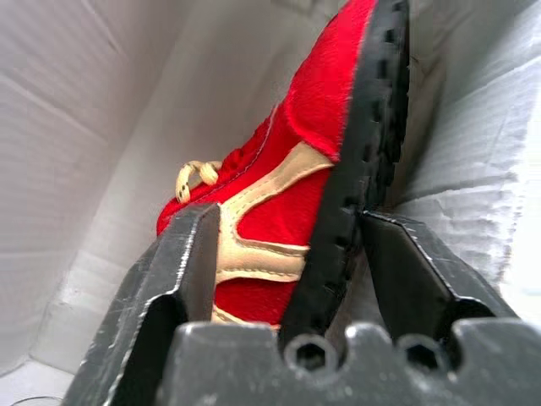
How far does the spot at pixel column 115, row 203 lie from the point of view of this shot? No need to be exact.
Roughly 20 centimeters.
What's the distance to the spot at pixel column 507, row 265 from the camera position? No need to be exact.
Roughly 8 centimeters.
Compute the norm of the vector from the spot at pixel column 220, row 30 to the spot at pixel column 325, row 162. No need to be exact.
Roughly 15 centimeters.
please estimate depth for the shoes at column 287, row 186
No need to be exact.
Roughly 11 centimeters.
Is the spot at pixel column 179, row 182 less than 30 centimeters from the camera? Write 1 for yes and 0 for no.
1
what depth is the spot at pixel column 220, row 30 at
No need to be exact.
Roughly 21 centimeters.
